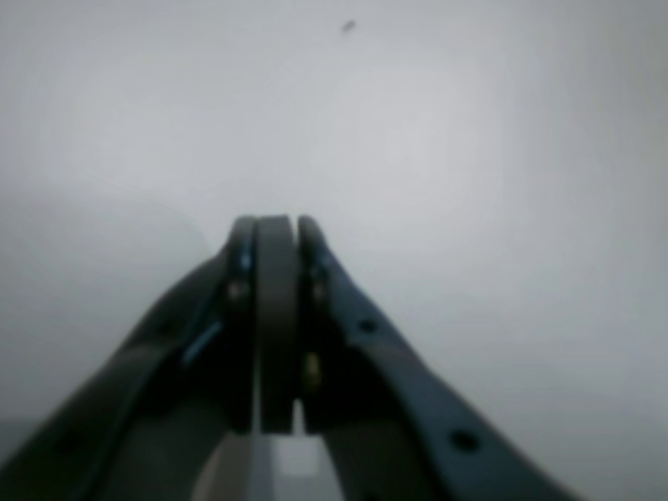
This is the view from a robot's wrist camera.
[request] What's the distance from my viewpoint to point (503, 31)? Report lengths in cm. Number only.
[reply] 14.5
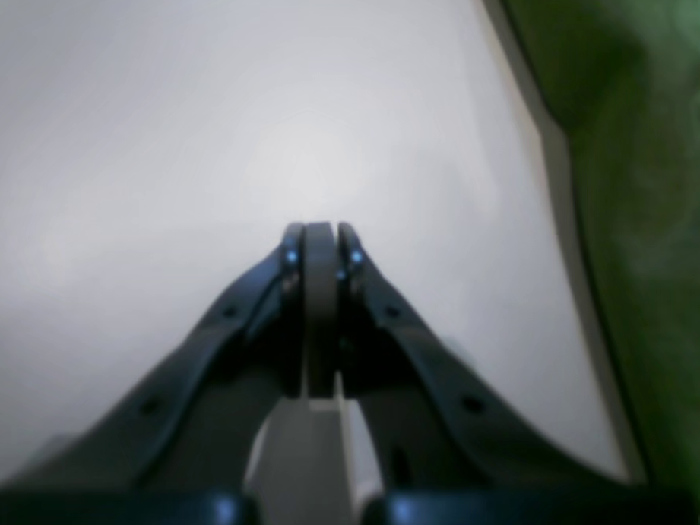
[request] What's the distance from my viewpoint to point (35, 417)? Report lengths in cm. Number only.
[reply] 10.1
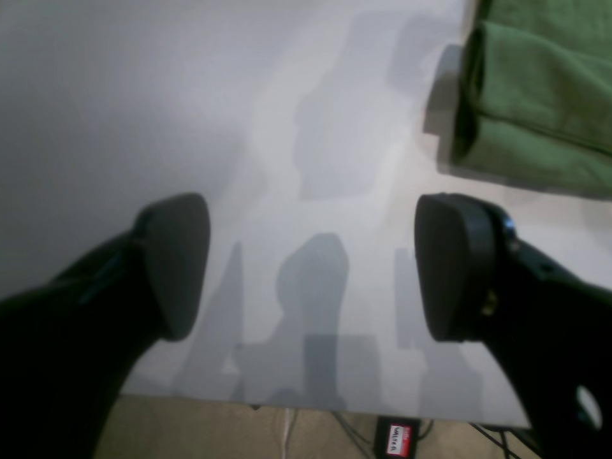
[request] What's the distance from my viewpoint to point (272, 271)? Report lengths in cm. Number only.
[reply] 16.2
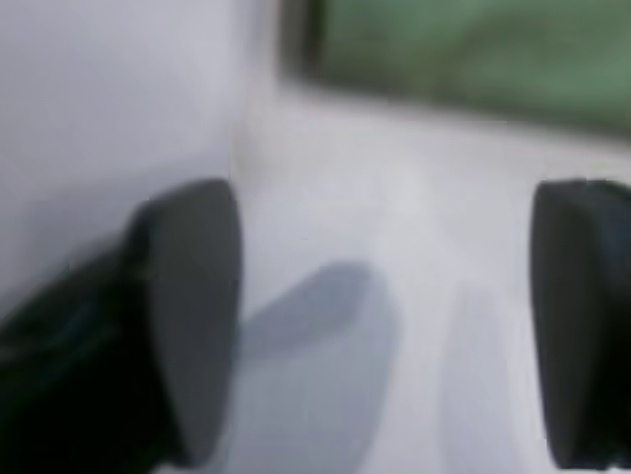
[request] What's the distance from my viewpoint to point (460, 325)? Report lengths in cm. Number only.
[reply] 15.1
